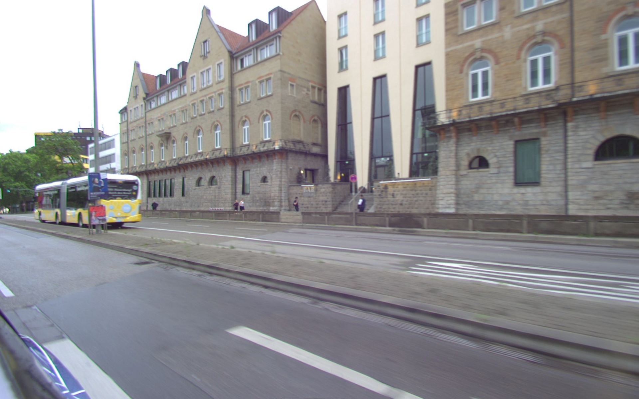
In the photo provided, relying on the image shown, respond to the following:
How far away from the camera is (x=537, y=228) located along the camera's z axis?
13.4 metres

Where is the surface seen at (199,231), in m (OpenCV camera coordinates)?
(-6.77, 1.89, 19.49)

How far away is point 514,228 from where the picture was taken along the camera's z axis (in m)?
14.0

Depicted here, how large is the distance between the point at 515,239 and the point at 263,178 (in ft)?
72.0

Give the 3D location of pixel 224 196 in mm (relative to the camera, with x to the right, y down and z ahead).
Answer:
(-9136, -215, 33585)

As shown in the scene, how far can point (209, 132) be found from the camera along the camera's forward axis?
35.7 m

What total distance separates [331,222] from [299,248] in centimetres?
948

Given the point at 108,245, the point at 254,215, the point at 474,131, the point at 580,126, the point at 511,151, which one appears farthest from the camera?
the point at 254,215

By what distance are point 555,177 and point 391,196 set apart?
30.3ft

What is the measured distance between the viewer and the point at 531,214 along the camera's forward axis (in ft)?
54.9

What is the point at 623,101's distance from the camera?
14.3m

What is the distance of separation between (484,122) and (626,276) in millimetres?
13136

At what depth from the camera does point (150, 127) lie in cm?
4709

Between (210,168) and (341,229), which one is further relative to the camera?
(210,168)

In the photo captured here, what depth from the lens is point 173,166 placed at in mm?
42296

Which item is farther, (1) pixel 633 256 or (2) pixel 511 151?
(2) pixel 511 151

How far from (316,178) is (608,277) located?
2672cm

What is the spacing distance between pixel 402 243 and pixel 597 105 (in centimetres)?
1107

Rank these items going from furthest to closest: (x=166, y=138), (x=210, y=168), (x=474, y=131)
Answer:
(x=166, y=138), (x=210, y=168), (x=474, y=131)

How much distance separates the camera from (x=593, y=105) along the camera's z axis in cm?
1484

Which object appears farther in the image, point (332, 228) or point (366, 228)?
point (332, 228)

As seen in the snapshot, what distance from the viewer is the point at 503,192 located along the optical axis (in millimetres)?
17646

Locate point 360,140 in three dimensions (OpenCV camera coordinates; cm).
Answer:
(412, -497, 2953)
